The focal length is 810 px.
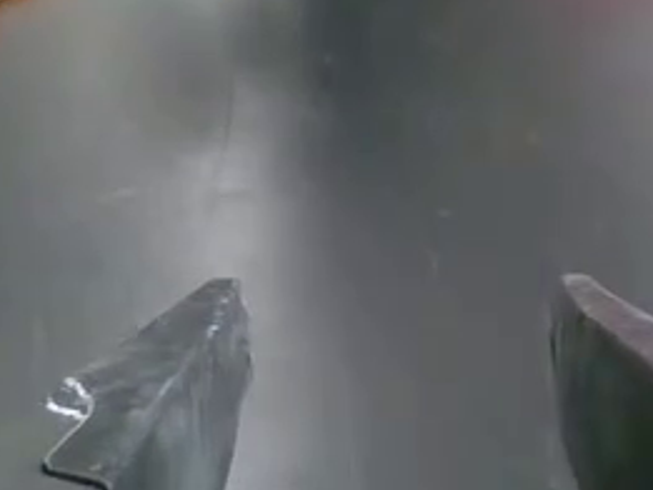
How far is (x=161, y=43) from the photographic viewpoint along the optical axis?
0.996 ft

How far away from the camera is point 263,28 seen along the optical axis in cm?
30.6

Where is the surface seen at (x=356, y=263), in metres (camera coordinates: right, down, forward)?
(0.009, 0.005, 0.258)

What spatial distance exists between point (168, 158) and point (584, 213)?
14.0 centimetres

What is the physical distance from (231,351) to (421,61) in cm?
22.0

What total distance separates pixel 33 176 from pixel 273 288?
0.09 metres

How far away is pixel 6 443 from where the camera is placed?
6.6cm

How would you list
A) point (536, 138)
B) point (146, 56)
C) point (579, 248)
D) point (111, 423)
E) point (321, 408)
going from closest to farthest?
point (111, 423), point (321, 408), point (579, 248), point (536, 138), point (146, 56)

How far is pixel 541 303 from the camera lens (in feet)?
0.82

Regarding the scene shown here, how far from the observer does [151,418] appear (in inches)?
2.71

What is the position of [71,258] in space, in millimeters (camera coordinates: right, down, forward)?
(-81, 4, 261)

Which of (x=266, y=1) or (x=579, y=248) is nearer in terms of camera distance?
(x=579, y=248)

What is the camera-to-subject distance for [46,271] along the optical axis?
25.9cm

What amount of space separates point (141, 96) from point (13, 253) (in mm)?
72

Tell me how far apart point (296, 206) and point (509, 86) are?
9.1 cm

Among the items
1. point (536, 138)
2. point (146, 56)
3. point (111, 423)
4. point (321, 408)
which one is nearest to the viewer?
point (111, 423)

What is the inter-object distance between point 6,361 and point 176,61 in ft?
0.40

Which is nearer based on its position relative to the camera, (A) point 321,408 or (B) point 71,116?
(A) point 321,408

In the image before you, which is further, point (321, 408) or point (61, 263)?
point (61, 263)

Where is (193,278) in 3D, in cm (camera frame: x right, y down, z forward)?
(-4.1, 1.0, 25.6)

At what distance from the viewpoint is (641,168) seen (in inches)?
10.72

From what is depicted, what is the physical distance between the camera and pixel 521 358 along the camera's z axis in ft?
0.79

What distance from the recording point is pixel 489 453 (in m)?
0.23
